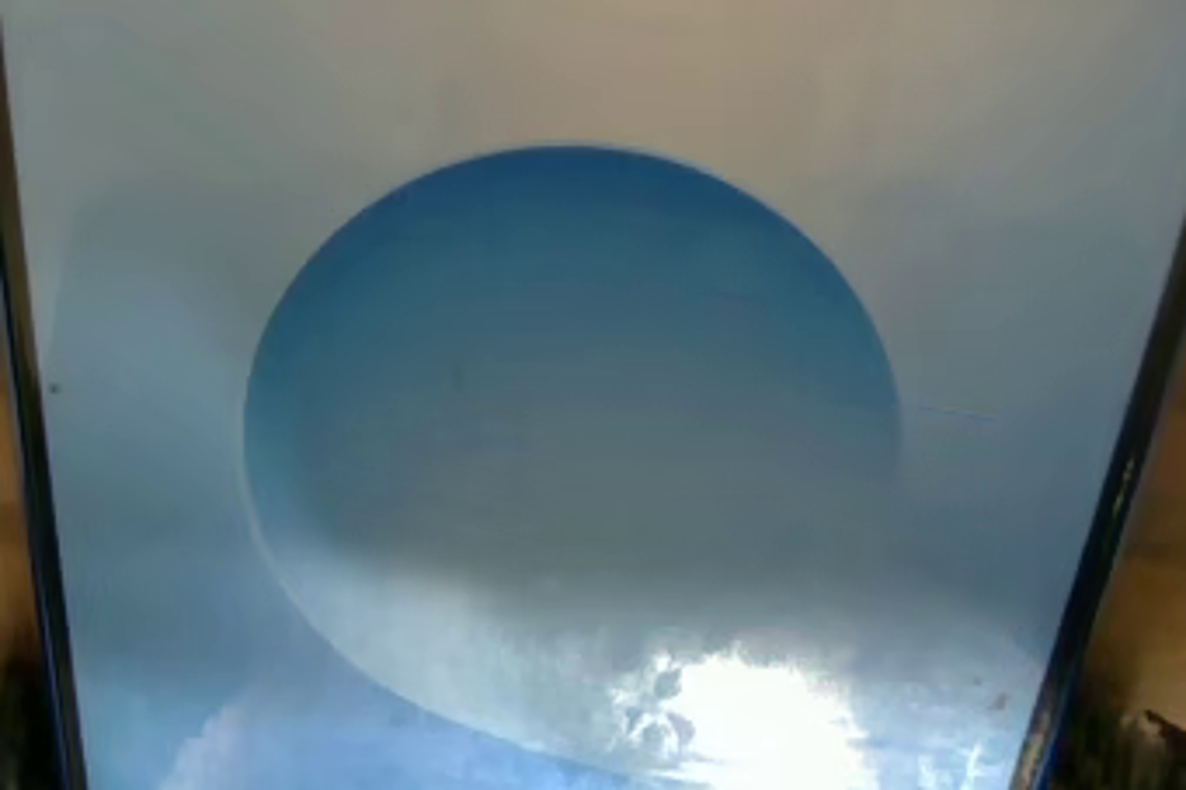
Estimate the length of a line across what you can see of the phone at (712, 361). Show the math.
Physical size ≈ 7.6 cm
Edge pixels: (12, 361), (1173, 361)
Size in pixels = 1173 - 12 = 1161 px
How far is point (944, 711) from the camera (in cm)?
8.4
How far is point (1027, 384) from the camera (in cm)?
7.3
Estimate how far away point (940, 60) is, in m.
0.06
